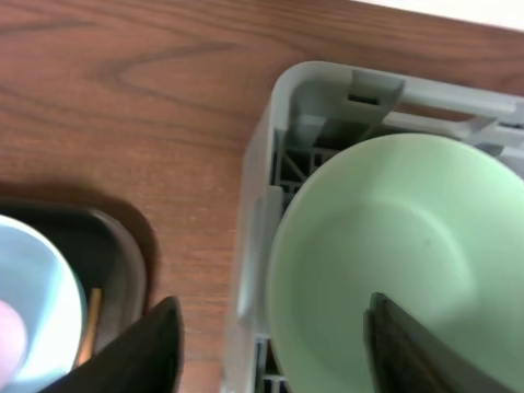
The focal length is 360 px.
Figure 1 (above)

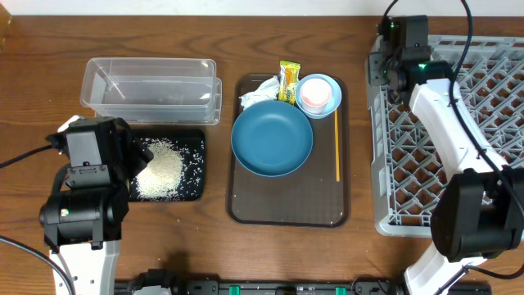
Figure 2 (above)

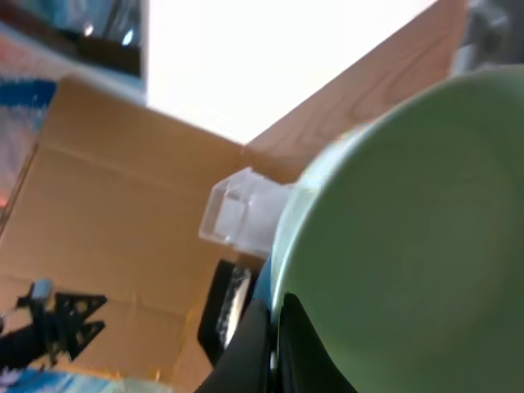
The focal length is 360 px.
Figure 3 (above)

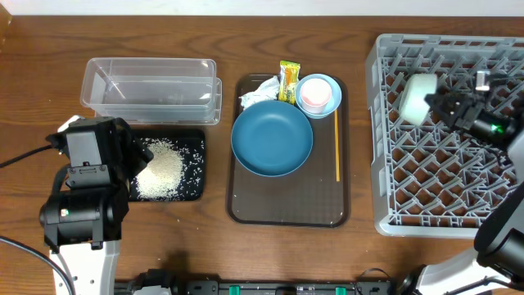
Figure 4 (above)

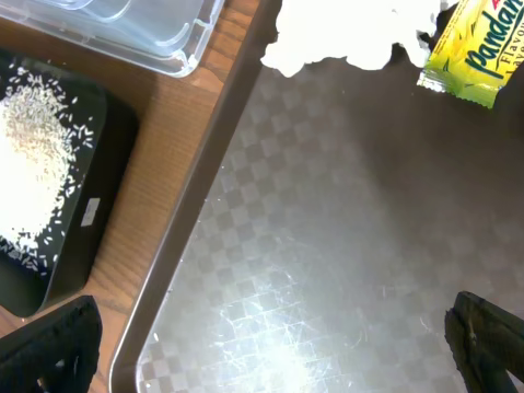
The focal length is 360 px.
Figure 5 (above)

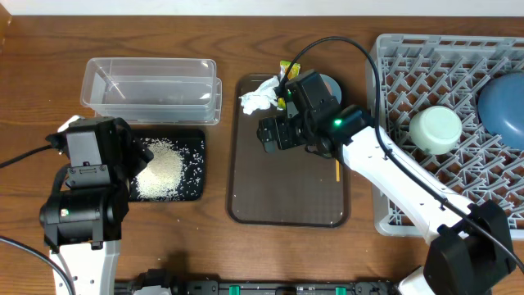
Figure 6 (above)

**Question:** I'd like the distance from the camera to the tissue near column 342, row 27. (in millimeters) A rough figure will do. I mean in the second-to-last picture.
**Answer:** The estimated depth of the tissue near column 342, row 27 from the camera is 206 millimetres.

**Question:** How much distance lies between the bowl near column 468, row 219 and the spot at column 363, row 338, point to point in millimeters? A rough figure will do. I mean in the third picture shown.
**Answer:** Taking depth into account, the bowl near column 468, row 219 and the spot at column 363, row 338 are 63 millimetres apart.

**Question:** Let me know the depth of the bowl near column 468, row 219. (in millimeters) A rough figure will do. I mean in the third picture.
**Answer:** Measured from the camera, the bowl near column 468, row 219 is 139 millimetres away.

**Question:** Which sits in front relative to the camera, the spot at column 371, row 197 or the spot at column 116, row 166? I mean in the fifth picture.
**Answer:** For the spot at column 371, row 197 versus the spot at column 116, row 166, closer to the camera is the spot at column 371, row 197.

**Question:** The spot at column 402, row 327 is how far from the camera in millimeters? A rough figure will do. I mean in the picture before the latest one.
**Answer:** The spot at column 402, row 327 has a depth from the camera of 213 millimetres.

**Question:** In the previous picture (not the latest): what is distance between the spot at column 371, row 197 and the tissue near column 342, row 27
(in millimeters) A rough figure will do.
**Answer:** From the spot at column 371, row 197 to the tissue near column 342, row 27 it is 104 millimetres.

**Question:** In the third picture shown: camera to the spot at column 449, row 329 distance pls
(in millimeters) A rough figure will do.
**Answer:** The scene depth at the spot at column 449, row 329 is 145 millimetres.

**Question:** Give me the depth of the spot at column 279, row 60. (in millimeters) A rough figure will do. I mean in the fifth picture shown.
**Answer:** The scene depth at the spot at column 279, row 60 is 214 millimetres.

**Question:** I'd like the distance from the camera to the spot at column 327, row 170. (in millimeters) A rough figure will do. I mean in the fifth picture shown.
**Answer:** The spot at column 327, row 170 sits 233 millimetres from the camera.

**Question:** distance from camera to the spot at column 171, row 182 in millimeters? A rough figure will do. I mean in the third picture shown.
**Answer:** The distance from the camera to the spot at column 171, row 182 comes out to 1171 millimetres.

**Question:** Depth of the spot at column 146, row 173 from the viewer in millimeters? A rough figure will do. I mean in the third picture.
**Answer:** The spot at column 146, row 173 appears at a camera distance of 1147 millimetres.

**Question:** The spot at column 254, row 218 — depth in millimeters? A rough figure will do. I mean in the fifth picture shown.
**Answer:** From where the picture was taken, the spot at column 254, row 218 is about 248 millimetres away.

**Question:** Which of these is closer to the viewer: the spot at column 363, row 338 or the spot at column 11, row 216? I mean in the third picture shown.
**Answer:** Of the spot at column 11, row 216 and the spot at column 363, row 338, the one nearer the lens is the spot at column 363, row 338.

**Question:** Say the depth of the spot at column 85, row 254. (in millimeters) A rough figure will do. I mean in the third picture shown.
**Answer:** The spot at column 85, row 254 appears at a camera distance of 1076 millimetres.

